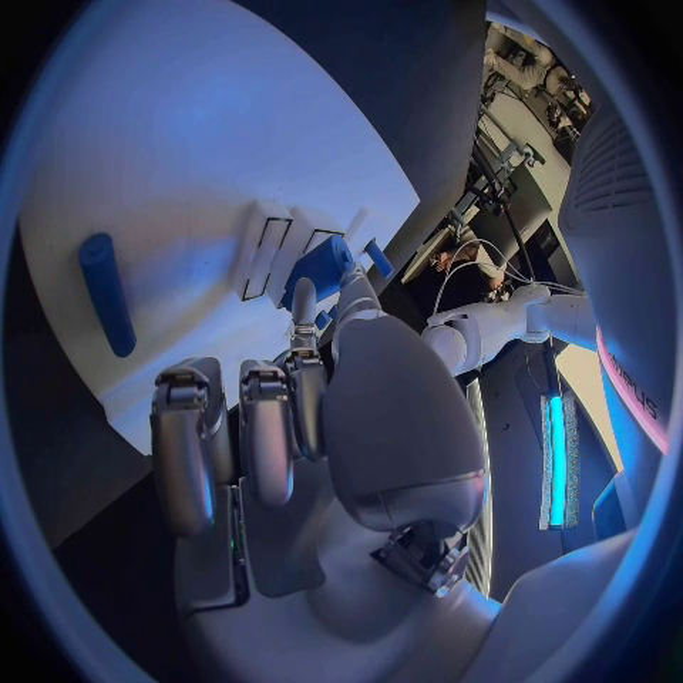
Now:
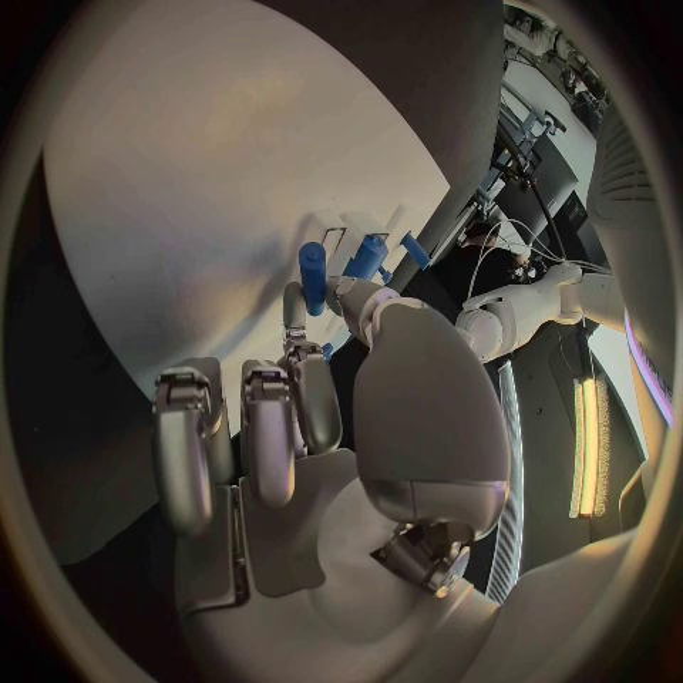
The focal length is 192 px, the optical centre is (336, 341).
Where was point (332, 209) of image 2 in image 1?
[279, 200]
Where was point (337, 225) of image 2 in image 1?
[282, 216]
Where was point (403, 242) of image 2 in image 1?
[367, 250]
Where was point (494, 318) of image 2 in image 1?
[458, 334]
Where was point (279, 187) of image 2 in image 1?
[218, 169]
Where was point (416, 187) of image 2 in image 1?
[380, 192]
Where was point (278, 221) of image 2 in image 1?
[218, 205]
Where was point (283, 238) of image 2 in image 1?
[225, 224]
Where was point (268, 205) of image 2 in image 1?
[206, 187]
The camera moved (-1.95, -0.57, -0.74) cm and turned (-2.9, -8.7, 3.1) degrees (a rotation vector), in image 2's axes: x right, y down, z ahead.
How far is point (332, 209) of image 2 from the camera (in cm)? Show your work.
Match in image 1: (279, 200)
Lens distortion: too large to triangulate
Estimated depth: about 10.9 cm
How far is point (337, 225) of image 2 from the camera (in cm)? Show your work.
Match in image 1: (282, 216)
Lens distortion: too large to triangulate
Estimated depth: about 10.5 cm
